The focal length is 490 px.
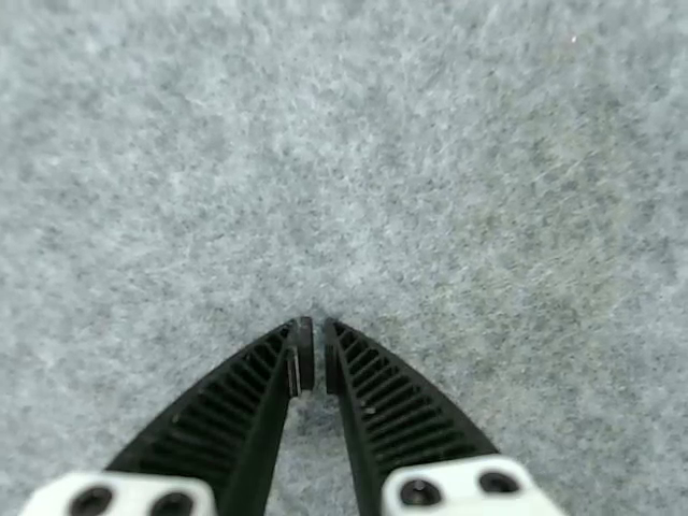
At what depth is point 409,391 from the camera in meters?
0.098

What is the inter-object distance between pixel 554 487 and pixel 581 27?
12.5 centimetres

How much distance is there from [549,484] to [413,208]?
9.3cm

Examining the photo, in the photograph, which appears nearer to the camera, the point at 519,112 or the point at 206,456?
the point at 206,456

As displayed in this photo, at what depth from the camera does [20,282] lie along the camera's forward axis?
11.3cm

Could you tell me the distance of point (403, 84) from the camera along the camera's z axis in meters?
0.113

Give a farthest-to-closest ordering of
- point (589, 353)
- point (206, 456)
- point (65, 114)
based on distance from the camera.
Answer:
1. point (589, 353)
2. point (65, 114)
3. point (206, 456)

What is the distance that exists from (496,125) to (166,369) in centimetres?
10.0

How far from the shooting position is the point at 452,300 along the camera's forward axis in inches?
4.97

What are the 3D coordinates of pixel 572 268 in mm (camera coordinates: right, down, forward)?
(62, 4, 127)

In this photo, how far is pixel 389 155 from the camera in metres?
0.116

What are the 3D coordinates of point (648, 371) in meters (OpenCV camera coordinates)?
(0.090, 0.034, 0.138)

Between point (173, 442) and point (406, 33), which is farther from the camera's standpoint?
point (406, 33)

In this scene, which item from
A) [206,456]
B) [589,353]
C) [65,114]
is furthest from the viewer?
[589,353]

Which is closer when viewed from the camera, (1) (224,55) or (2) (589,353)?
(1) (224,55)

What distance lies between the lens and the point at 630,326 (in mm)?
134

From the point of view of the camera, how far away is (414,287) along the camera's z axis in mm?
124

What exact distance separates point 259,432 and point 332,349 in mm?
31

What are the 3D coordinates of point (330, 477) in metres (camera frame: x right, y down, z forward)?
(0.000, 0.062, 0.134)

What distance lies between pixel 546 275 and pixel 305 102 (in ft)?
0.246

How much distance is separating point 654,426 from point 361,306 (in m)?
0.096

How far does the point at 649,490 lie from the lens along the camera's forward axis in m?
0.149

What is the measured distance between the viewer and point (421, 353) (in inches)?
5.07
